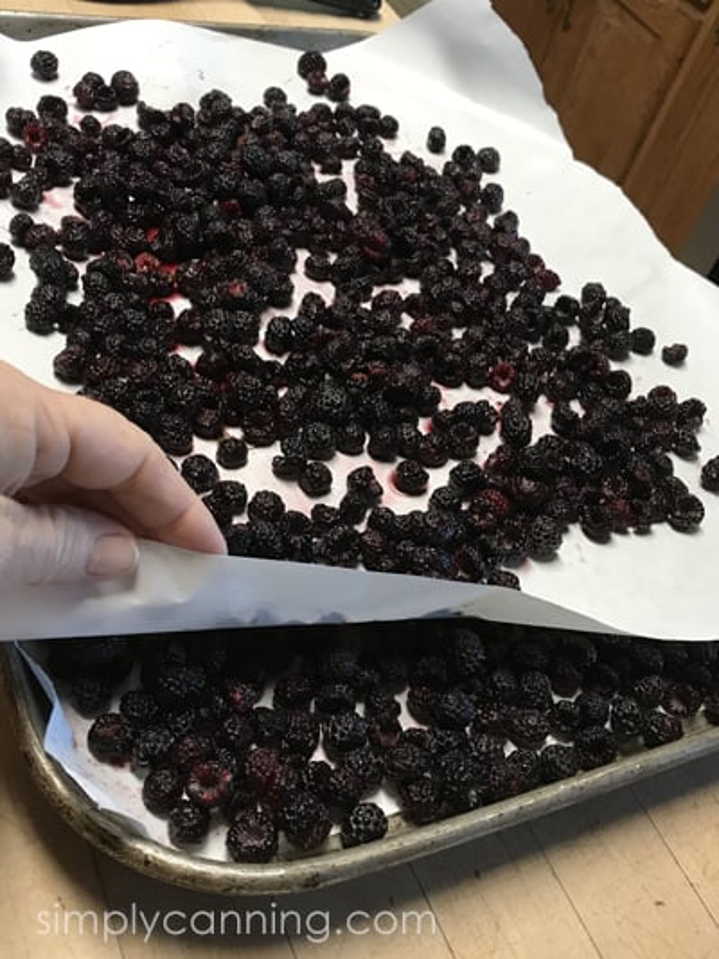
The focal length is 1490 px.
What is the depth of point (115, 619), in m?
0.36
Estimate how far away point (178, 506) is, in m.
0.34
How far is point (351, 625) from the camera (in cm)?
39.8
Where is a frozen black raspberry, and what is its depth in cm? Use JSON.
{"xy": [304, 821], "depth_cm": 35.2}
